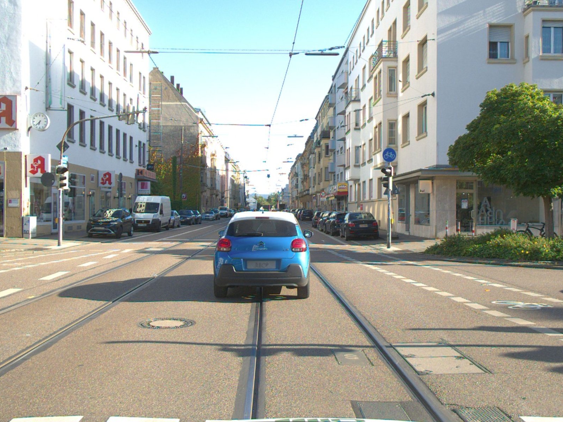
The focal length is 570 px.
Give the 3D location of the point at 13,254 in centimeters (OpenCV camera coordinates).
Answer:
(-938, 146, 2002)

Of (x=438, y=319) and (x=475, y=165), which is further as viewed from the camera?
(x=475, y=165)

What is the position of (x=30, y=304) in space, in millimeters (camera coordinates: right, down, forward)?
(-4220, 1498, 9633)

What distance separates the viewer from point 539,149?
17.9 m

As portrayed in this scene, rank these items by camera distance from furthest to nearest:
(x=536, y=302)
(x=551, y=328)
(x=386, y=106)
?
(x=386, y=106) > (x=536, y=302) > (x=551, y=328)

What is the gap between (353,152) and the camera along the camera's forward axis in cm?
5156

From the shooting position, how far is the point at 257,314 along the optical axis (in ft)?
28.1

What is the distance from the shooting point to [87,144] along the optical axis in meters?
36.8

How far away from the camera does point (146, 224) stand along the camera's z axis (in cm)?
3932

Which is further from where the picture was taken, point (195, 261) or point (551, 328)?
point (195, 261)

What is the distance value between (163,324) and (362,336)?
2.73m

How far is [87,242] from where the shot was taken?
27.5m

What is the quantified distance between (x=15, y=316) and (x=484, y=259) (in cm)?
1453

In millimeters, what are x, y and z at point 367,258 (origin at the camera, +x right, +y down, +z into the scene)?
(2878, 1530, 19046)

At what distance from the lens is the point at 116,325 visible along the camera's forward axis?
25.5 ft

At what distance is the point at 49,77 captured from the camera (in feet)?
99.4

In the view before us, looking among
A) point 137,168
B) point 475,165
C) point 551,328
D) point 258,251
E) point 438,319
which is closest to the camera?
point 551,328

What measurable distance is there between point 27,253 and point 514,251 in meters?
16.8

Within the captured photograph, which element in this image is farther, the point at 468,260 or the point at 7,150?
the point at 7,150

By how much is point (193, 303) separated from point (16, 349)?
324 cm

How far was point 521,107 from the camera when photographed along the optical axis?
717 inches

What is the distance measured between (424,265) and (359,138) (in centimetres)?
3564

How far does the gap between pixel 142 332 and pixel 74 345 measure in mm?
846
